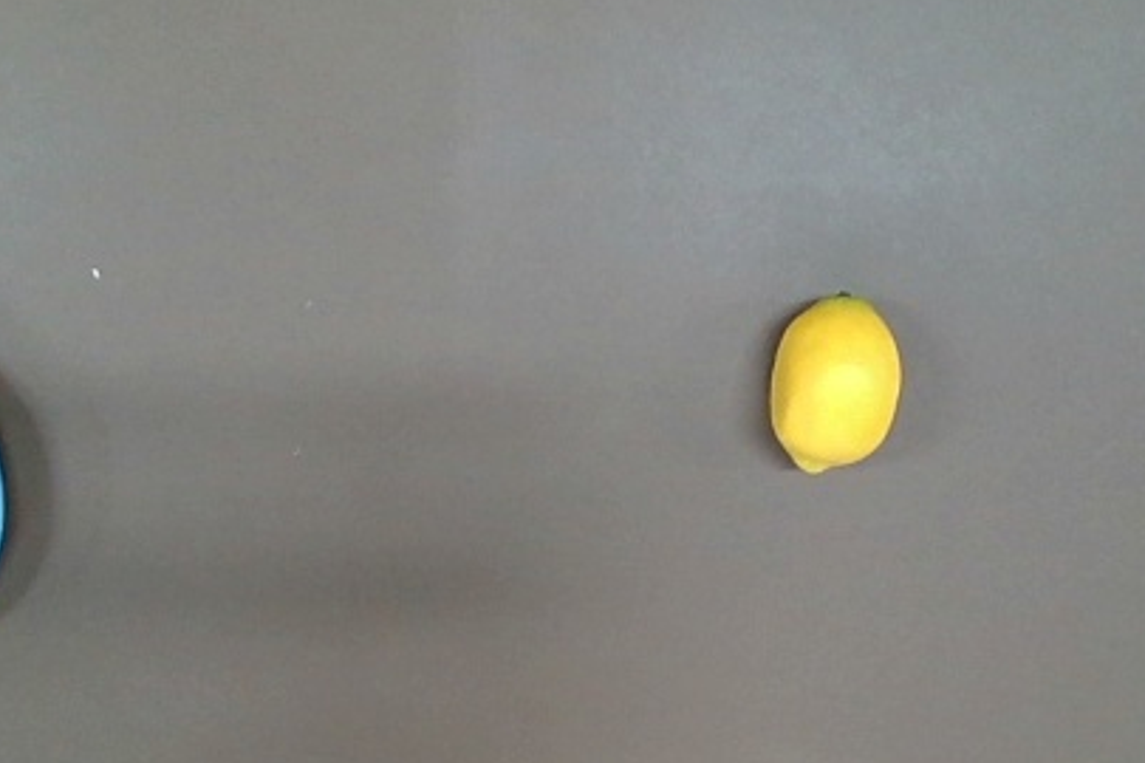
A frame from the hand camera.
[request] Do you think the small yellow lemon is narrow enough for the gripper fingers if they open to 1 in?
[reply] no
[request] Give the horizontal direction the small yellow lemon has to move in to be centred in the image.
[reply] left
